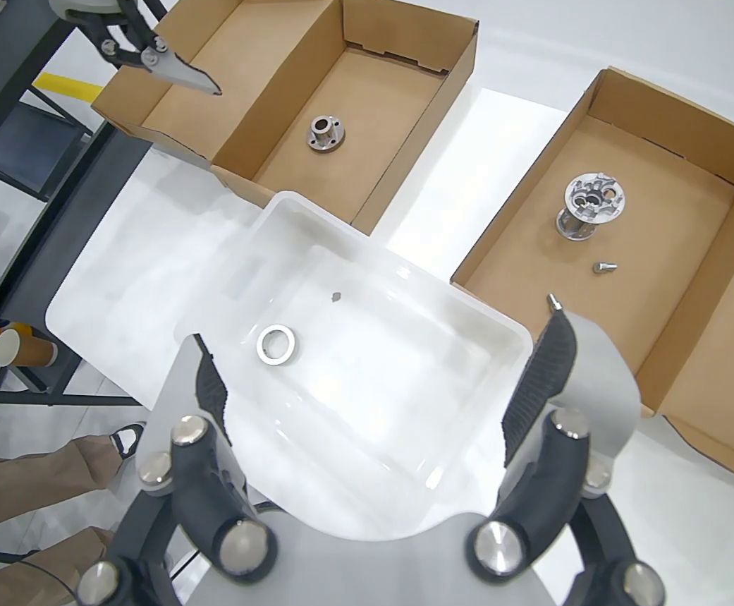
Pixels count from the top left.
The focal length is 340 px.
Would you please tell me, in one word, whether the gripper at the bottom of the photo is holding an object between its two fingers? No
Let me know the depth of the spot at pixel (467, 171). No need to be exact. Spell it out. seventeen inches
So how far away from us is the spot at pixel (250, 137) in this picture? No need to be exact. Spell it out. eighteen inches
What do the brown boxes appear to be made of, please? Cardboard
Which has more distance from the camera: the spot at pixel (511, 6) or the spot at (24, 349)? the spot at pixel (511, 6)
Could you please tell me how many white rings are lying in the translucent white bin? There is one white ring in the bin.
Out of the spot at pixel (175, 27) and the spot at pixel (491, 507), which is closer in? the spot at pixel (491, 507)
